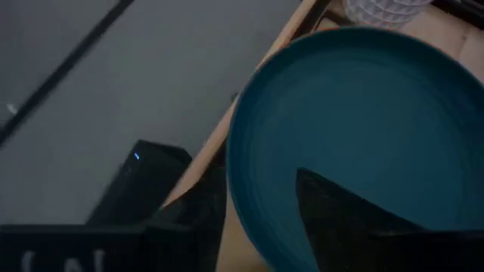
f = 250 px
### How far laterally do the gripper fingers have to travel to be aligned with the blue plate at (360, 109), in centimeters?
Right 9.1 cm

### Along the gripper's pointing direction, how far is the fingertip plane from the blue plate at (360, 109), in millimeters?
Approx. 113 mm

